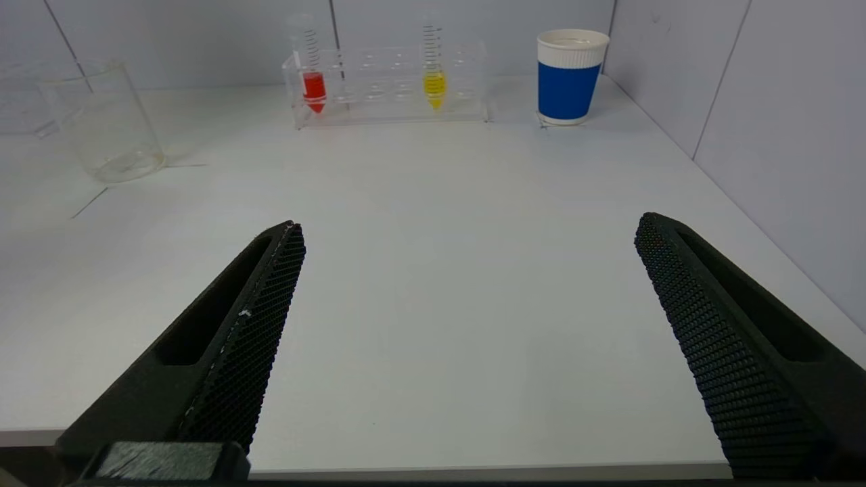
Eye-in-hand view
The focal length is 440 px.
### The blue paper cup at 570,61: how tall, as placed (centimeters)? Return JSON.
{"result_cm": 9.1}

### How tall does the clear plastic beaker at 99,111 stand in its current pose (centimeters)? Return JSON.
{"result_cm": 10.3}

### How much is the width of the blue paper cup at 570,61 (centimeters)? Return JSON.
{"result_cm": 6.3}

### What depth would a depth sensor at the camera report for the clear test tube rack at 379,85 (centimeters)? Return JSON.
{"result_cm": 61.6}

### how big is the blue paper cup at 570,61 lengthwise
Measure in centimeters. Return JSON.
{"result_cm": 11.1}

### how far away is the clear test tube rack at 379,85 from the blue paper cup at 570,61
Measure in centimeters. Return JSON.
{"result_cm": 27.1}

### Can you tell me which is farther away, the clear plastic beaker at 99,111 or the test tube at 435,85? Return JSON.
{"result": "test tube"}

